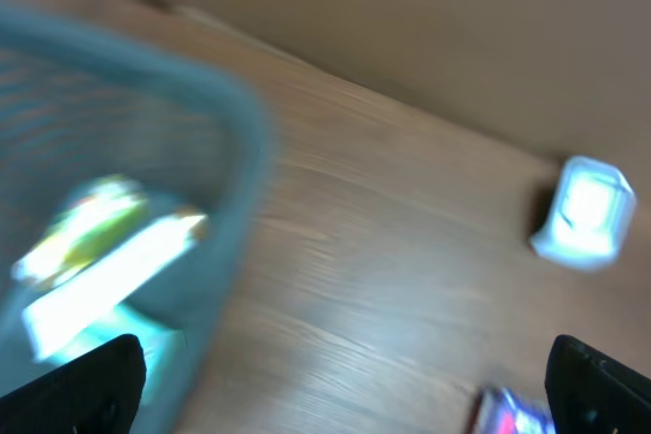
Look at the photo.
[request] One statement says the green packet at x=124, y=321 is right of the image centre; another says it is left. Which should be accepted, the second or the first?
[reply] The second
[request] If the green packet at x=124, y=321 were shoved to the left across the picture, would it head toward the edge or the middle?
[reply] The edge
